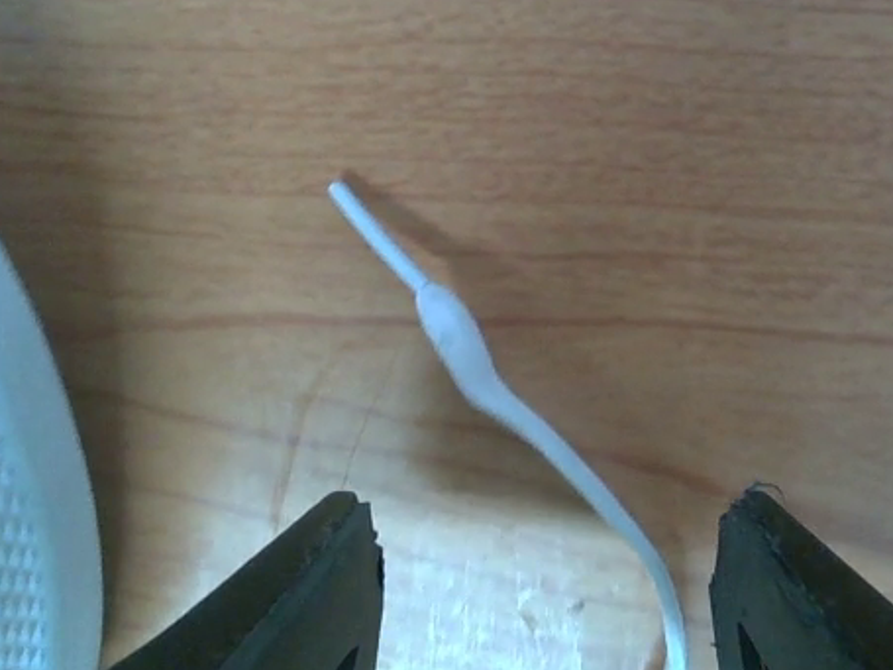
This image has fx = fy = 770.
Question: How far do the fingertips need to slide left or right to match up with the shoe seen at (x=6, y=596)? Give it in centimetres.
Answer: left: 6.5 centimeters

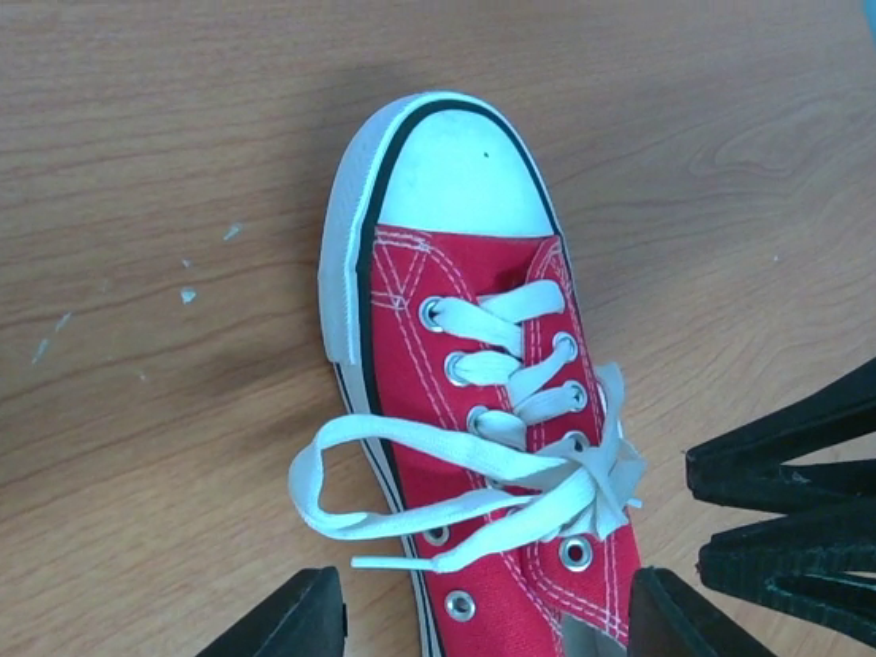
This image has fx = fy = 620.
Question: How far do the fingertips need to slide left or right to match up with the shoe seen at (x=483, y=416)? Give it in centimetres.
Answer: left: 0.1 centimeters

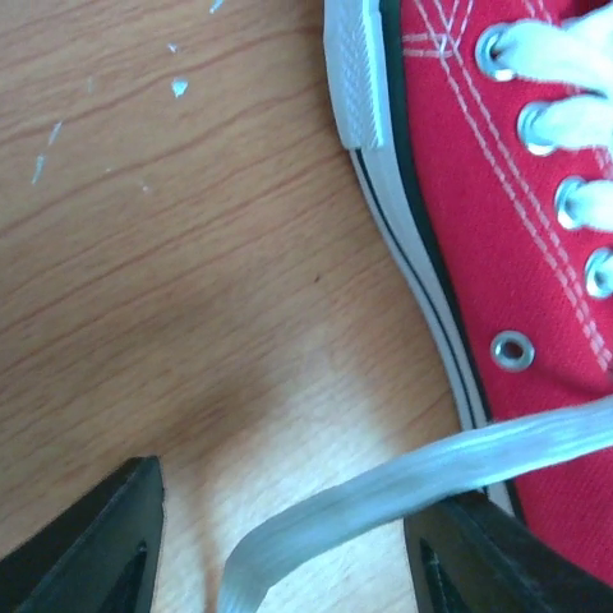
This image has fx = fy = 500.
Question: How far do the fingertips need to slide left or right to match up with the shoe seen at (x=517, y=133)? Give it in centimetres.
Answer: right: 4.4 centimeters

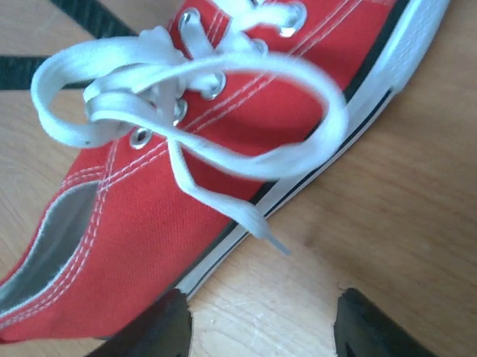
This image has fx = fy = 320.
Question: How far do the fingertips need to slide left or right to match up with the shoe seen at (x=220, y=111)? Give it in centimetres.
Answer: left: 1.4 centimeters

